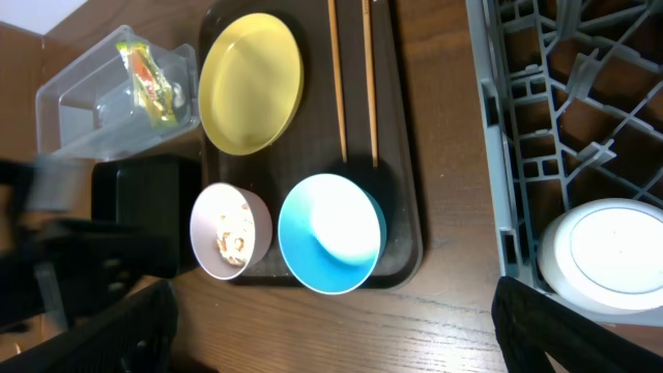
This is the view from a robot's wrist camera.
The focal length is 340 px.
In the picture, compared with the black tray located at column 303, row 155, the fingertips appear lower.
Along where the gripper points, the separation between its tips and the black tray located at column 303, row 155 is 0.314 metres.
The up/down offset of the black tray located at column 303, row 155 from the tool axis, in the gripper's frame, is 0.067 metres down.
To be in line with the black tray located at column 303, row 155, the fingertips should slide 0.033 metres left.
